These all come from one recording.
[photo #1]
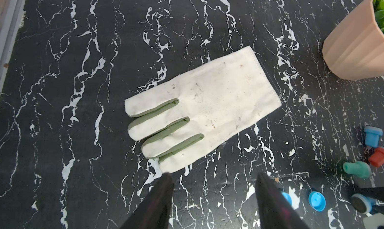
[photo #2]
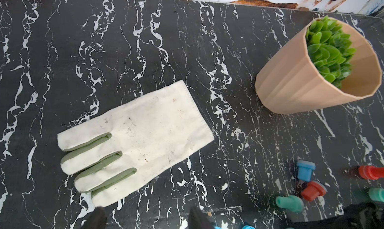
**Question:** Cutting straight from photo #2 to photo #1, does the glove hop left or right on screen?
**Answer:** right

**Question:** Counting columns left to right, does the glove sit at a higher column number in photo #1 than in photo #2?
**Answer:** yes

